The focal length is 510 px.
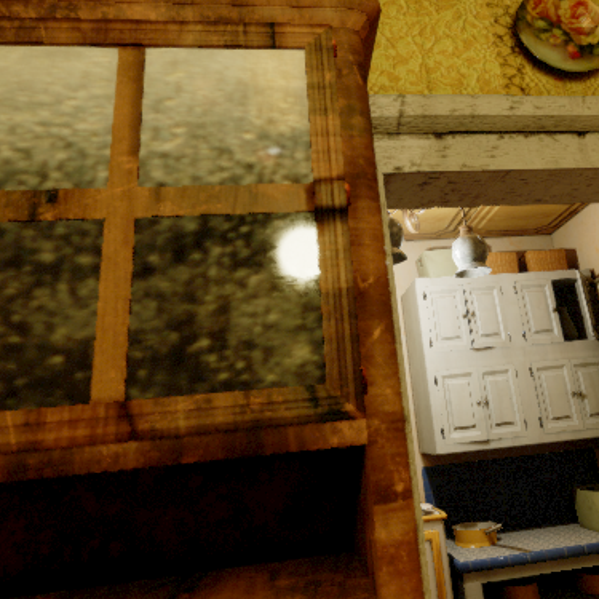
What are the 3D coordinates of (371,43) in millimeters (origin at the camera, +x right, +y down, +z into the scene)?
(130, -457, 863)

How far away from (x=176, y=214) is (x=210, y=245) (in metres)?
0.06

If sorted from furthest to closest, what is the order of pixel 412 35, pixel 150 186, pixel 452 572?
pixel 452 572
pixel 412 35
pixel 150 186

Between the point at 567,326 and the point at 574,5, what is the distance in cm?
258

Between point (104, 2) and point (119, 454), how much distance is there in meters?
0.64

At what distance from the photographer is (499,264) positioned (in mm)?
3535

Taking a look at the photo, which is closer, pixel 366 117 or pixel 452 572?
pixel 366 117

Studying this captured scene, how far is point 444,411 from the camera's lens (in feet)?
10.4

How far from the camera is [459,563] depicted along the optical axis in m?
2.83

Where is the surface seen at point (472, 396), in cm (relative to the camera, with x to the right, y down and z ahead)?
(111, 61, 319)

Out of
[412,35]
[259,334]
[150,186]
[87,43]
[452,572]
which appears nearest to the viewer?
[259,334]

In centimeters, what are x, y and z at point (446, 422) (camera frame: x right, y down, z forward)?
(93, 75, 316)

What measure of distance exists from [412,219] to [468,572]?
1.95m

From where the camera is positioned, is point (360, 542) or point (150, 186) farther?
point (360, 542)

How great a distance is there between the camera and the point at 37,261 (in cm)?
69

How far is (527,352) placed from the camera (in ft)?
10.7

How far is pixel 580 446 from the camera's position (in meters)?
3.58

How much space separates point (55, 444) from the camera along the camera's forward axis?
0.63m

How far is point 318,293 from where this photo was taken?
682 mm

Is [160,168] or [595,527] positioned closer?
[160,168]

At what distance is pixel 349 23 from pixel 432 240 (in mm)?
3338

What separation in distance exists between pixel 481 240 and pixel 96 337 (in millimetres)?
2327

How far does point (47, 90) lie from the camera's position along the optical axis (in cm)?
76
